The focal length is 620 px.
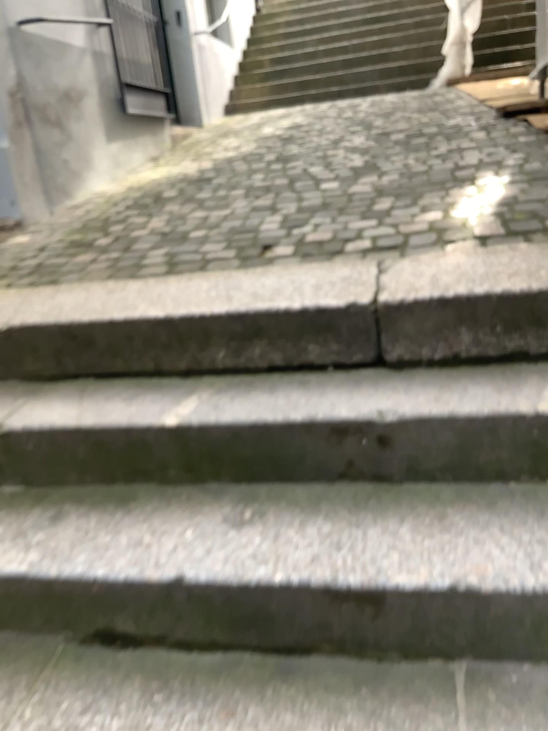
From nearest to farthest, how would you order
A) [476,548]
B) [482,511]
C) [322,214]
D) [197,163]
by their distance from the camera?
[476,548] → [482,511] → [322,214] → [197,163]

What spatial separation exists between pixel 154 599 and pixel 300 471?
0.39 meters

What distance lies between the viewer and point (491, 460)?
1.25 meters

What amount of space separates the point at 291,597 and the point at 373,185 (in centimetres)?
206

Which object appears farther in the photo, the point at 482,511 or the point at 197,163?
the point at 197,163

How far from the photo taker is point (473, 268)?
1600mm

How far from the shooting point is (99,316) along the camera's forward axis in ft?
5.49

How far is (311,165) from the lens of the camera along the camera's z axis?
11.1 ft

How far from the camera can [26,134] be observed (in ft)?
9.52

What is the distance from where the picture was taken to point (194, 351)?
159 cm

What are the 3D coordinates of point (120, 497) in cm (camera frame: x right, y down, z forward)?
(-35, 32, 141)

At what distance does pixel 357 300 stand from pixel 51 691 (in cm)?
102

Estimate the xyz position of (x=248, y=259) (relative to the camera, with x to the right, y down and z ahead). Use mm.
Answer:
(-79, -316, 2002)

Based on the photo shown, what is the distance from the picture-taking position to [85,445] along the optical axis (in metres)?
1.45

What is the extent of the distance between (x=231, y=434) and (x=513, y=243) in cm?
104

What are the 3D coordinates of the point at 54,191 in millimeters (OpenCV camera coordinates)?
(-1101, -837, 3119)

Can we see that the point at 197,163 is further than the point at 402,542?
Yes

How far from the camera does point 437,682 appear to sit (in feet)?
3.42

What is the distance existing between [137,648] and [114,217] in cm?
215

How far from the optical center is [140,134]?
4273 mm

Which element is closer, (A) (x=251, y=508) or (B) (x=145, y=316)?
(A) (x=251, y=508)

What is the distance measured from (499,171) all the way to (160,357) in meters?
1.78

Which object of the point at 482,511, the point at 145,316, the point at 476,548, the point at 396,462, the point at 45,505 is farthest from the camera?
the point at 145,316
